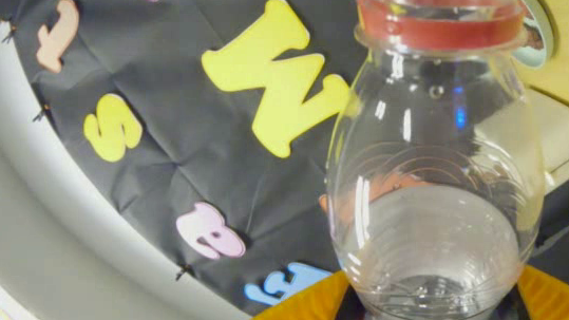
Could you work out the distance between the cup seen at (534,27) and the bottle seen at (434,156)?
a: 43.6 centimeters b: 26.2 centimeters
a
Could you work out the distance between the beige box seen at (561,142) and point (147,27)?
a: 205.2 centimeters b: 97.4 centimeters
b
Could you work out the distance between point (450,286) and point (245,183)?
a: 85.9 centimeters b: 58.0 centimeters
a
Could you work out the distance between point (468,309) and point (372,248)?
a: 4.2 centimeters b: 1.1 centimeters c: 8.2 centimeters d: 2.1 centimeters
a
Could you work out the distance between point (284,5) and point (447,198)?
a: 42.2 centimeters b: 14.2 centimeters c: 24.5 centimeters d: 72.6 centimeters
d
